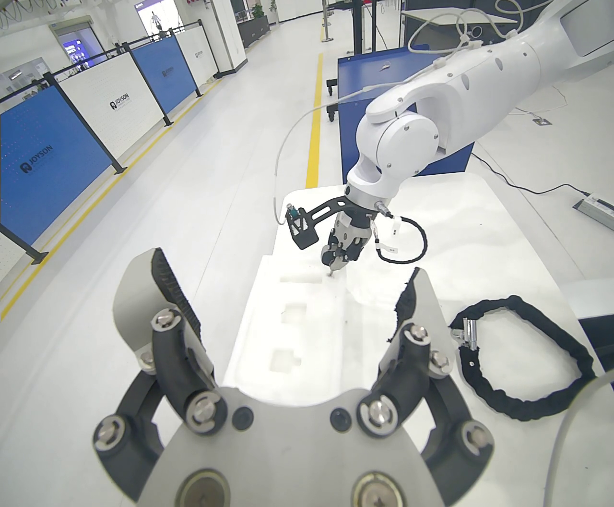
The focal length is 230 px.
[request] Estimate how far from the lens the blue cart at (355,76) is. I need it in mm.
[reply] Around 817 mm.
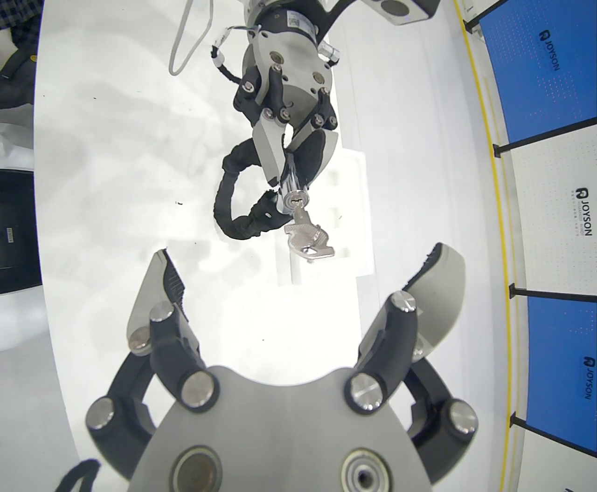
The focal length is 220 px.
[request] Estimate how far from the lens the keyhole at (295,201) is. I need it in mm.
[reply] Around 155 mm.
